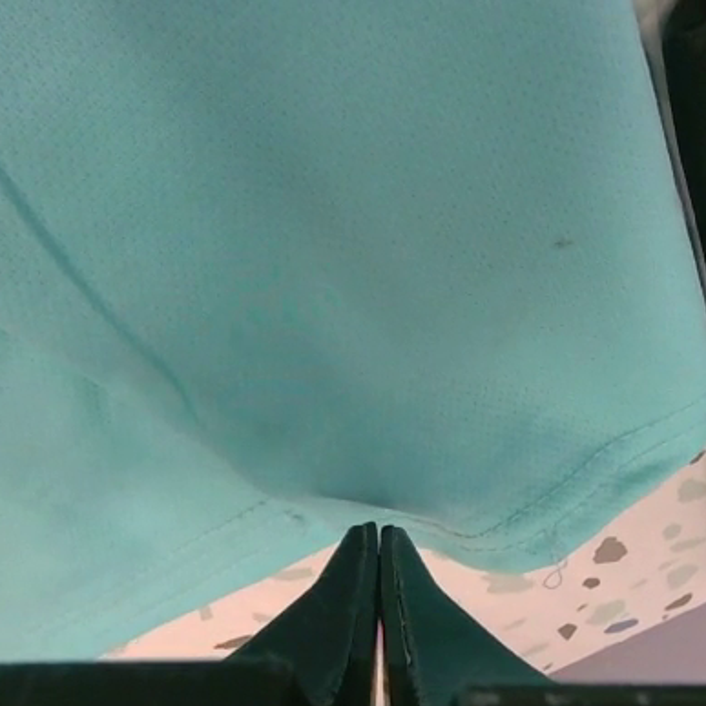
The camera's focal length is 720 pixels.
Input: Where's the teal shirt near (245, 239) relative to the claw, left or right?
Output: Left.
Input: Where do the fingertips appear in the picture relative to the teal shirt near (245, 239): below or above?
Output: In the picture, the fingertips are below the teal shirt near (245, 239).
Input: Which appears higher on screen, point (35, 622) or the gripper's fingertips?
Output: The gripper's fingertips are higher in the picture.
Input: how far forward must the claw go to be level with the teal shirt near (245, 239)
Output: About 0.014 meters, forward only.
